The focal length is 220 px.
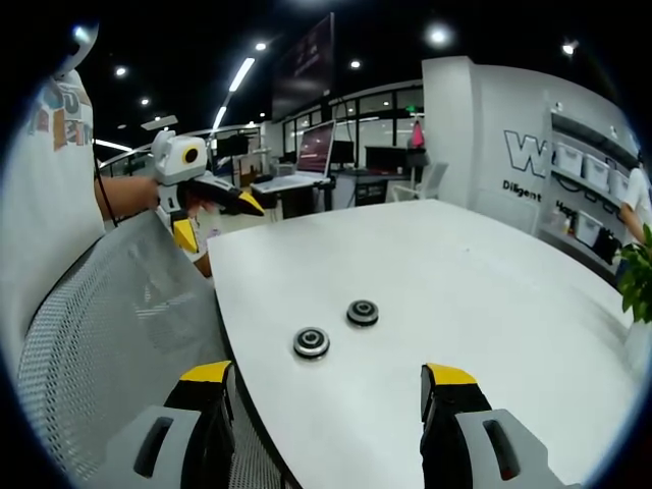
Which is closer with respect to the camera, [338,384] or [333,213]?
[338,384]

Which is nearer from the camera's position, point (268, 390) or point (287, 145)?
point (268, 390)

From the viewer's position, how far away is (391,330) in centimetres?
27.5

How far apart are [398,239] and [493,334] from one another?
358 mm

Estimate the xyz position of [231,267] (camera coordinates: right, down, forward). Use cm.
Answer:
(-20.3, 1.8, 42.3)

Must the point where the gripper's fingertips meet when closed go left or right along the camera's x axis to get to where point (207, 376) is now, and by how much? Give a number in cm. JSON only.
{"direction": "left", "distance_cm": 8.4}

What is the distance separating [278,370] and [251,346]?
0.052m

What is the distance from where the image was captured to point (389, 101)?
8.542ft

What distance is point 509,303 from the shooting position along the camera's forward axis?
0.996ft

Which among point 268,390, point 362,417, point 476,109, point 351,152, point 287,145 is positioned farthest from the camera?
point 287,145

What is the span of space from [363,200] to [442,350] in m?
1.928

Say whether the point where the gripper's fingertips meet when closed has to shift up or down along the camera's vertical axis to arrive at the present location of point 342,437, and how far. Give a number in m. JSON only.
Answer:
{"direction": "down", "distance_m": 0.104}

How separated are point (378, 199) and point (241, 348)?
2072mm

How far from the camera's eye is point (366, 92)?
8.672 ft

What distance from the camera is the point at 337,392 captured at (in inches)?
7.70

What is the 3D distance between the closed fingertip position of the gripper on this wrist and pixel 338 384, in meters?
0.108

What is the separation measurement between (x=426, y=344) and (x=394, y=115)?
3450 millimetres

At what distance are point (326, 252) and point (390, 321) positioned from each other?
0.240m

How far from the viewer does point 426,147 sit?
1919 mm

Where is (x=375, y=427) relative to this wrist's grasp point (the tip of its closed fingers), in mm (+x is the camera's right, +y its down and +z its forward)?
(41, 99, 31)

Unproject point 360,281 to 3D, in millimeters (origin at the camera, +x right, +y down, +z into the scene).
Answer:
(57, 41, 380)

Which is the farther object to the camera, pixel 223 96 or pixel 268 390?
pixel 223 96

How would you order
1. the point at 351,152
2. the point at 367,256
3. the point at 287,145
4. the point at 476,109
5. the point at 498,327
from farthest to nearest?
the point at 287,145
the point at 351,152
the point at 476,109
the point at 367,256
the point at 498,327

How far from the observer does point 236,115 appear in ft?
10.815

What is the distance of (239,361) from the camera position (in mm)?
225

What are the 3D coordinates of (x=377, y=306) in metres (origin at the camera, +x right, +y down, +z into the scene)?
(0.076, 0.073, 0.321)

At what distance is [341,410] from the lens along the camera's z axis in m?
0.177
